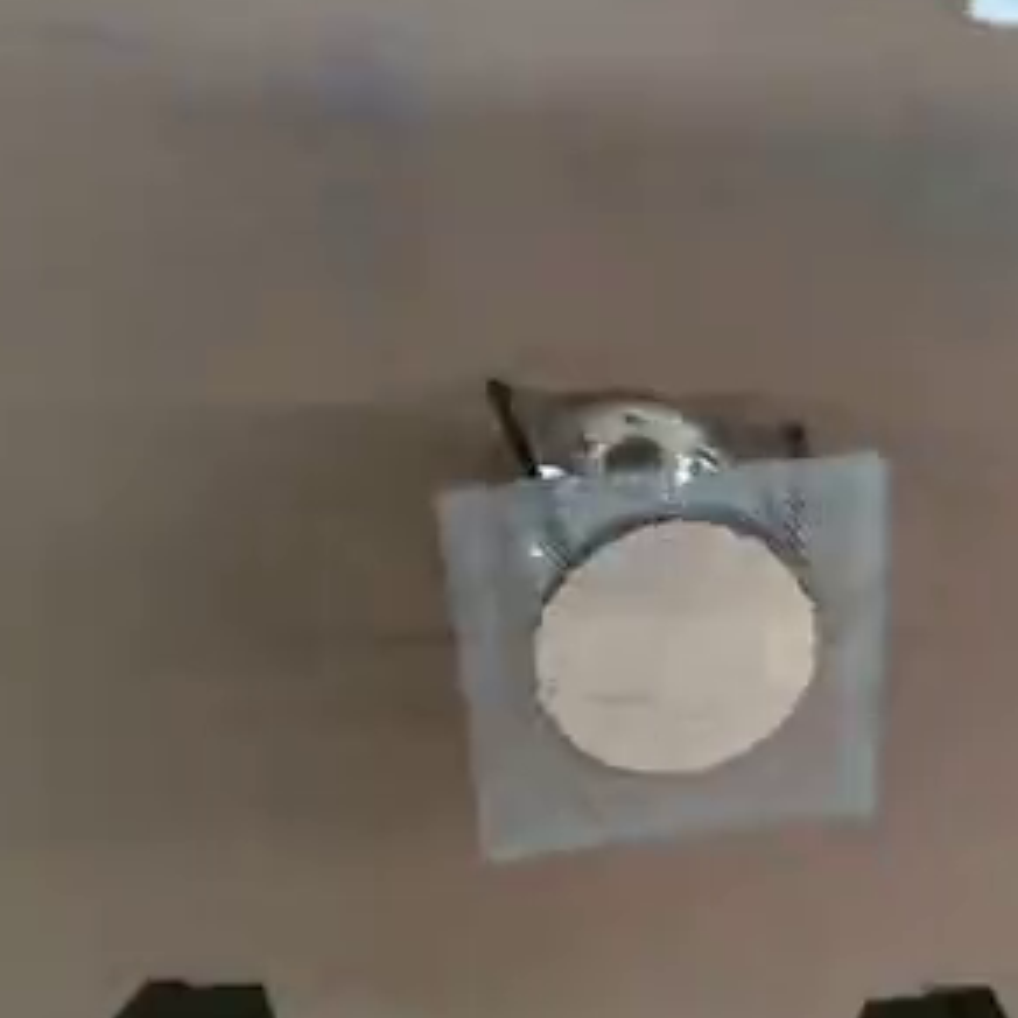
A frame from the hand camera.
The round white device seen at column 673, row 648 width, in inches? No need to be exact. roughly 3 inches
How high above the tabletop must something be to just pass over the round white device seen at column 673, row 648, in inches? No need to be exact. roughly 5 inches
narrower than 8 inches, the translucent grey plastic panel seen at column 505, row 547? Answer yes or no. yes
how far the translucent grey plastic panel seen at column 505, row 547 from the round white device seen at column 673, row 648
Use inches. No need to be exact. roughly 2 inches
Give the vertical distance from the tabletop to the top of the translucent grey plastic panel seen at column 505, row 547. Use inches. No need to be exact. roughly 5 inches
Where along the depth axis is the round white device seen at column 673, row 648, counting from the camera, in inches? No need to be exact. roughly 16 inches
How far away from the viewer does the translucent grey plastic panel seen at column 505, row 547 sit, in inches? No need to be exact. roughly 15 inches
